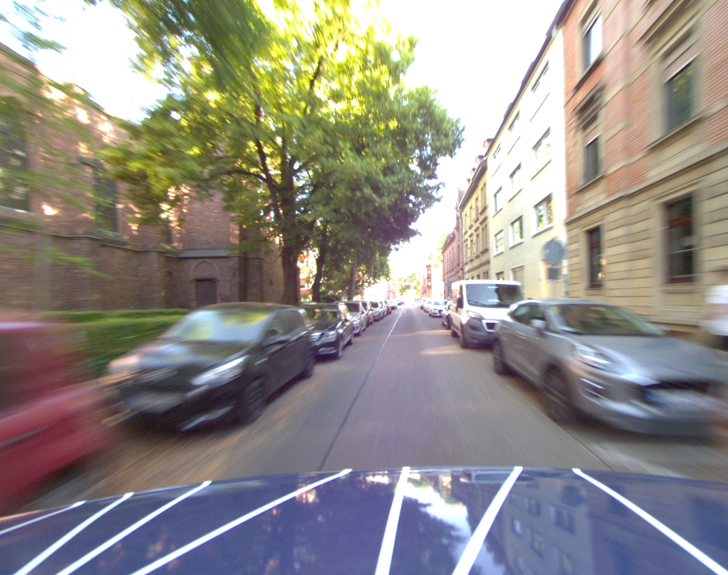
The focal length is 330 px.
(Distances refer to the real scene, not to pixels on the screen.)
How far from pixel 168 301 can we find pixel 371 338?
20003mm

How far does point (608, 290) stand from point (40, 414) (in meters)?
11.7

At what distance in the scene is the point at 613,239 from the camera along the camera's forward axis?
8.86 metres

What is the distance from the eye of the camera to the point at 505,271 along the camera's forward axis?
1976cm

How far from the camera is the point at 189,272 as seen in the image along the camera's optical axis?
2853cm

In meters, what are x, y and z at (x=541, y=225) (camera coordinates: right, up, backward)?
(8.48, 2.93, -14.85)

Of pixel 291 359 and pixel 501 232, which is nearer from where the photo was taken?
pixel 291 359

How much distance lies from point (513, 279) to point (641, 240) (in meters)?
11.0

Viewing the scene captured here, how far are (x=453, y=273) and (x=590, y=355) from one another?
4272cm

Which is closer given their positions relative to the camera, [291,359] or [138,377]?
[138,377]

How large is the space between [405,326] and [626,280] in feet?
38.3

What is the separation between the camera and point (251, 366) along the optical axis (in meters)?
4.57

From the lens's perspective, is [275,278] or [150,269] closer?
[150,269]

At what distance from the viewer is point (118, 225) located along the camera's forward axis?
77.9 ft

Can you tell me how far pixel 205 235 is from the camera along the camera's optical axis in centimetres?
2959

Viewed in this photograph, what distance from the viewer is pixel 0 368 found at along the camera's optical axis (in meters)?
2.12

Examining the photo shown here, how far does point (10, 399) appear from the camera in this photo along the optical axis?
211cm

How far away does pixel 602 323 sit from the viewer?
485cm

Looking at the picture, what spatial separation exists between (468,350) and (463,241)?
27.9 metres

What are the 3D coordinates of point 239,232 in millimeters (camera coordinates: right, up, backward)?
(-9523, 4237, -28158)

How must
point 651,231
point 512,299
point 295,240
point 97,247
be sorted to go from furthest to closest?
1. point 97,247
2. point 295,240
3. point 512,299
4. point 651,231

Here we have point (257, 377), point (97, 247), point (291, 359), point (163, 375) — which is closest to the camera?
point (163, 375)

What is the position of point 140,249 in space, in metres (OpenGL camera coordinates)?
(-14.86, 2.48, -24.94)
